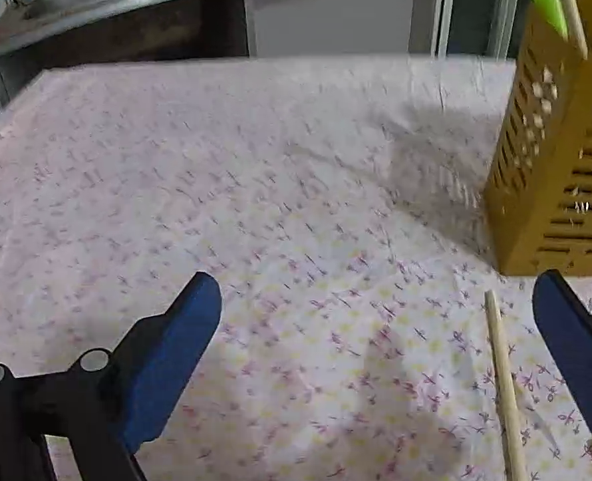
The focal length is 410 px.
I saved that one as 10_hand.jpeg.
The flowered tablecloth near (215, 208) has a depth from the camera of 0.247 meters.
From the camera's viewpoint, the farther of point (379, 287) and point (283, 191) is point (283, 191).
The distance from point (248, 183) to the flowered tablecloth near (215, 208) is 0.028 meters.
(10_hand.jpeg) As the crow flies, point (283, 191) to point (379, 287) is 0.088 meters.
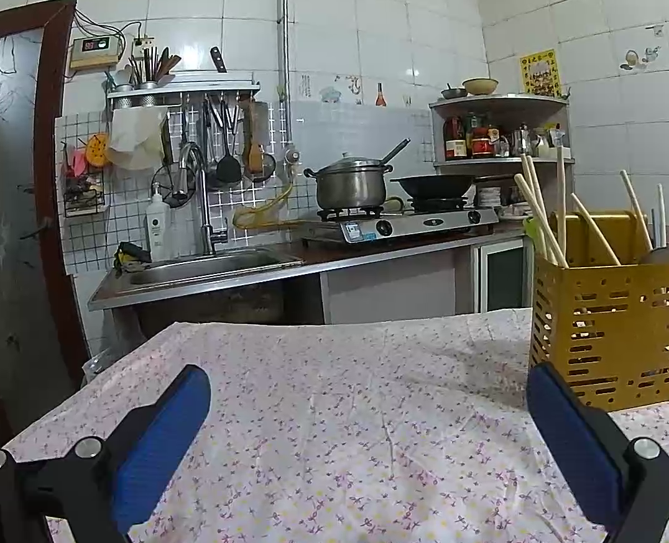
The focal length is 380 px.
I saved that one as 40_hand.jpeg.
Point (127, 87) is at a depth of 1.111 meters.
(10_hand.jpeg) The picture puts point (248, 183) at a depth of 0.259 meters.
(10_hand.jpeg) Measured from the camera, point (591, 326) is 0.072 meters away.
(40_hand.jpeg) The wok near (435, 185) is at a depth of 1.437 meters.
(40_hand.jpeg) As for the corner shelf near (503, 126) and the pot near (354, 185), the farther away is the corner shelf.
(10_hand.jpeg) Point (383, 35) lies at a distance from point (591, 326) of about 1.188 meters.
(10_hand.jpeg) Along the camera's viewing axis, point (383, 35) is 1.071 meters out.
